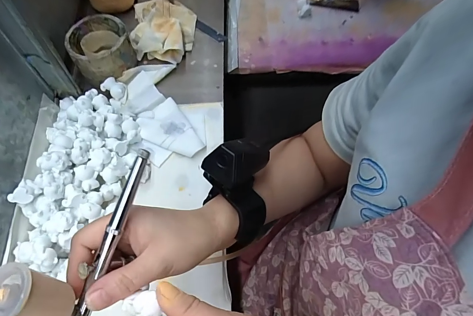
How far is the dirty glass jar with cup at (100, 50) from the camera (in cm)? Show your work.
Opposite edges: (85, 16), (116, 78)
True size: about 10.3 cm
Size in pixels = sqrt((116 - 85)^2 + (78 - 16)^2) = 69 px
Focal length: about 280 px
Distance = focal length * true size / size in pixels = 280 * 10.3 / 69 = 41.8 cm
